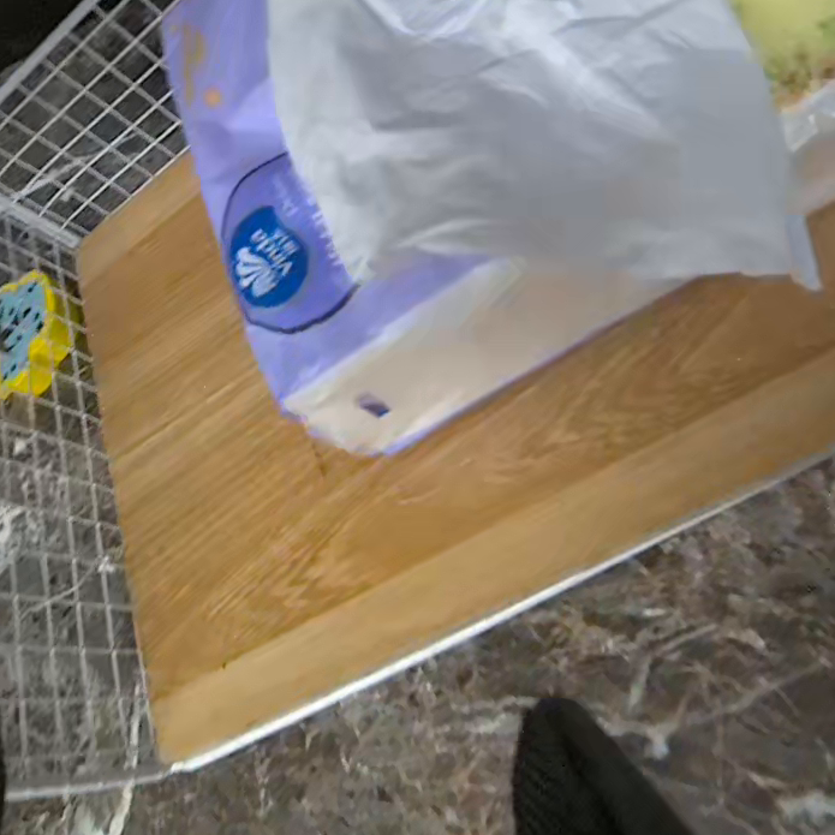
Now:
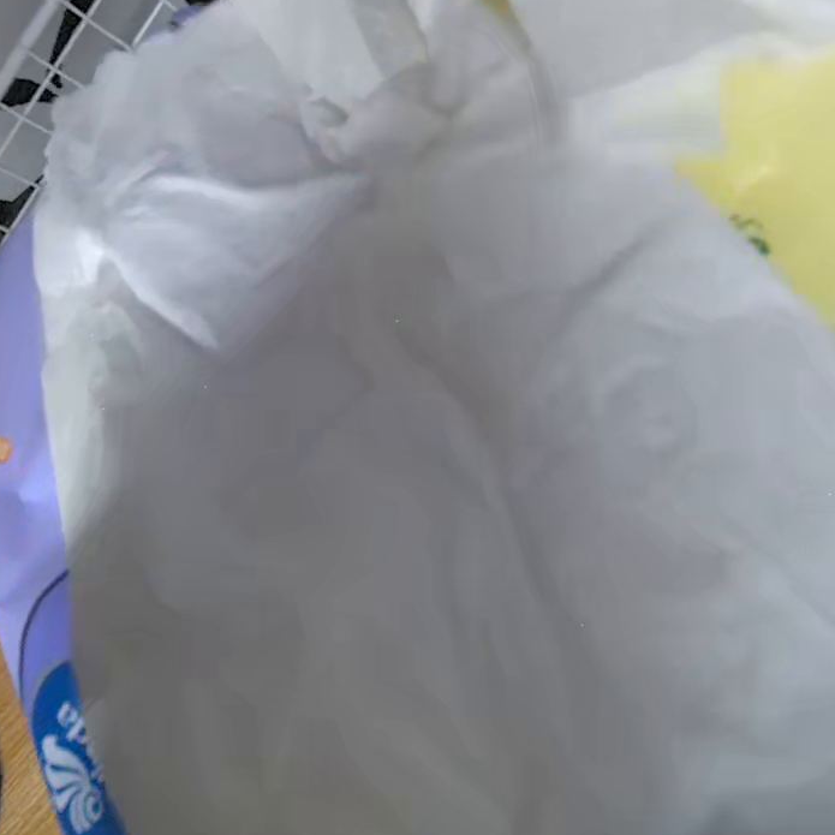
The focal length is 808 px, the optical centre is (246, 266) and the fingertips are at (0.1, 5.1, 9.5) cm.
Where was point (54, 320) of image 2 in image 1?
[279, 9]
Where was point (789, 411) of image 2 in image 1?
[725, 95]
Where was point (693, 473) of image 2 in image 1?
[667, 112]
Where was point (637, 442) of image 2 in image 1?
[642, 95]
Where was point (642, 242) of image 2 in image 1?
[679, 0]
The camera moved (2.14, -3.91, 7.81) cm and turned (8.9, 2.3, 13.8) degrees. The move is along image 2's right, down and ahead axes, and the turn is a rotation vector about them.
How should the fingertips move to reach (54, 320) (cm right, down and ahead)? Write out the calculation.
In image 1: (279, 9)
Lens distortion: small, but non-square pixels can throw off triangulation
Depth by eye ~ 12.7 cm
Right of the camera = (x - centre x) * depth / focal length = (54 - 246) * 12.7 / 808 = -3.0 cm
Down from the camera = (y - centre y) * depth / focal length = (320 - 266) * 12.7 / 808 = 0.8 cm
From the fingertips = (right, down, depth) - fingertips = (-3.0, 0.8, 12.7) - (0.1, 5.1, 9.5) = (-3.1, -4.3, 3.2) cm
Between the fingers? no
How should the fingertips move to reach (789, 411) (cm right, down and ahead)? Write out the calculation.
In image 1: (725, 95)
Lens distortion: small, but non-square pixels can throw off triangulation
Depth by eye ~ 7.6 cm
Right of the camera = (x - centre x) * depth / focal length = (789 - 246) * 7.6 / 808 = 5.1 cm
Down from the camera = (y - centre y) * depth / focal length = (411 - 266) * 7.6 / 808 = 1.4 cm
From the fingertips = (right, down, depth) - fingertips = (5.1, 1.4, 7.6) - (0.1, 5.1, 9.5) = (5.0, -3.7, -1.9) cm
Between the fingers? no
